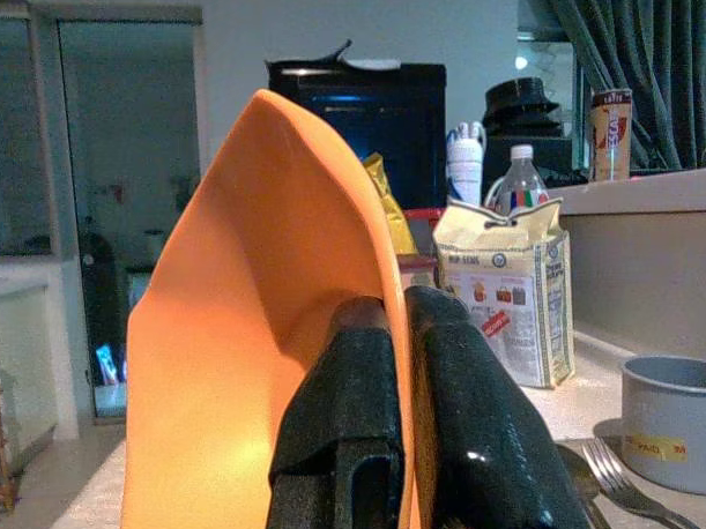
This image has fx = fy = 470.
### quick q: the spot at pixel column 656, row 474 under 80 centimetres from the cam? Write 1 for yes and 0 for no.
1

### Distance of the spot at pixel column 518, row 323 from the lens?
53.0 centimetres

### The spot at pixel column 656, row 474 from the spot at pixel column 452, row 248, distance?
31.6 centimetres

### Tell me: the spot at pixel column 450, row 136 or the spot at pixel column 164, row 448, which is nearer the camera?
the spot at pixel column 164, row 448

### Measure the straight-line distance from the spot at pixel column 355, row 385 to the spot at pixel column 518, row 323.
50.5 centimetres

